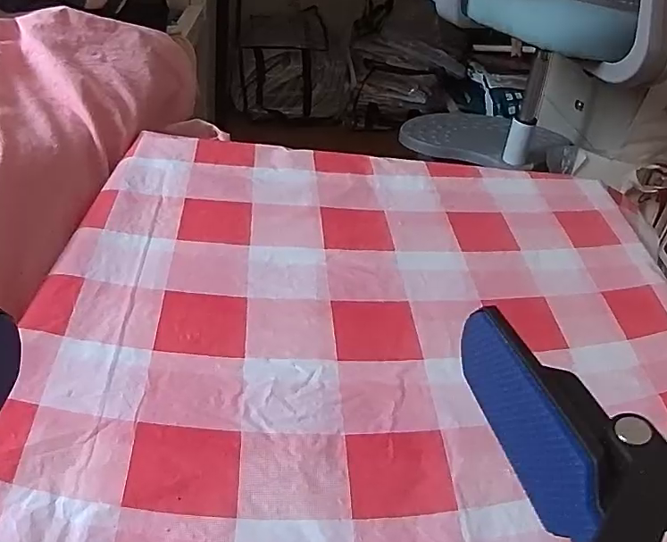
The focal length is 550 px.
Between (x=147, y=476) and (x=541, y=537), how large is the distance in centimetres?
20.8

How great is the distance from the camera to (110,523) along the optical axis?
233mm

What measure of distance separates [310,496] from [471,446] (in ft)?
0.319

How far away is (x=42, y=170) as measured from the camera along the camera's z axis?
39.5 centimetres

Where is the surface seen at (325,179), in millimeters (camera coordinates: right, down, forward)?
(-7, -82, 497)

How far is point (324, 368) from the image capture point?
1.104 feet

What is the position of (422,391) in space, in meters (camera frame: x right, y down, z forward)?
(0.056, 0.075, 0.332)

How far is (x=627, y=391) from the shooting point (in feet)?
1.119

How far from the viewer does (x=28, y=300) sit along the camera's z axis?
13.02 inches

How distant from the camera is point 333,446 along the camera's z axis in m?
0.295

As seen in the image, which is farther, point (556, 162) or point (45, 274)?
point (556, 162)

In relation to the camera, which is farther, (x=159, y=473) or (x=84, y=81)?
(x=84, y=81)

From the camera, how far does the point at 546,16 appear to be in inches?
27.97

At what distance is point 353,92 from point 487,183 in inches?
40.51

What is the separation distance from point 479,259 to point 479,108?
3.931 feet

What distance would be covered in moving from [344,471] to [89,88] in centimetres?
43.6

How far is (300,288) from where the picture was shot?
1.270 feet

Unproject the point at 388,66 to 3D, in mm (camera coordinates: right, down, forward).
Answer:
(163, -551, 1435)

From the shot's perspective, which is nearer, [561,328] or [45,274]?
[45,274]

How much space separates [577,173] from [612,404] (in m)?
0.823

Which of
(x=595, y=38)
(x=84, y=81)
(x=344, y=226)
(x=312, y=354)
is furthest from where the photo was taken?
(x=595, y=38)

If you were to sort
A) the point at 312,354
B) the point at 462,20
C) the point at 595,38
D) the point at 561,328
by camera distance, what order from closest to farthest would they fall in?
1. the point at 312,354
2. the point at 561,328
3. the point at 595,38
4. the point at 462,20

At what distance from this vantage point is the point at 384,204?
0.480 meters
